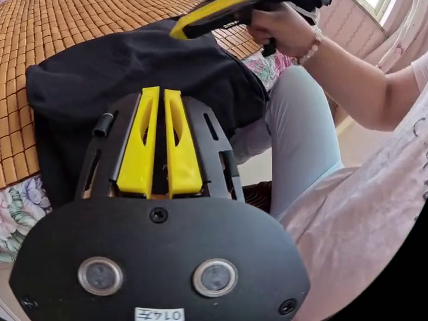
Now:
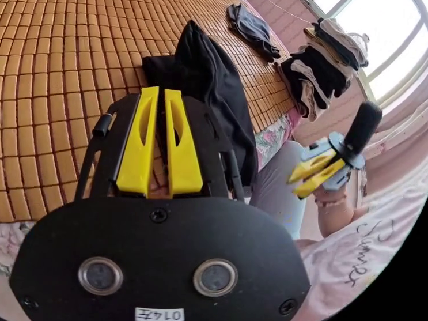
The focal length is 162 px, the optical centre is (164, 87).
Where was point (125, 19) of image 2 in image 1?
[82, 20]
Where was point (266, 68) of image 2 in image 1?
hidden
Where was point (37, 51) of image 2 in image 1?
[17, 64]
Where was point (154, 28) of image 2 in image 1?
[107, 17]
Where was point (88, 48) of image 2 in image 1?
[53, 48]
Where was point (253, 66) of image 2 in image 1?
hidden
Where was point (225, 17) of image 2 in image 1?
out of view
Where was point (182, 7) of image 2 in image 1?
out of view
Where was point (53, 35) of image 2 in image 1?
[27, 50]
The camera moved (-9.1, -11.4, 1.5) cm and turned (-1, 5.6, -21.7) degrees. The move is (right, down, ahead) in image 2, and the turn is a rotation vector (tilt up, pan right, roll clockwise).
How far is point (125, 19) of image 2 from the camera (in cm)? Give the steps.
In image 1: (82, 20)
Lens distortion: too large to triangulate
Depth ≈ 36.7 cm
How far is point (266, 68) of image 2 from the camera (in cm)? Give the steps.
In image 1: hidden, so can't triangulate
Depth ≈ 56.9 cm
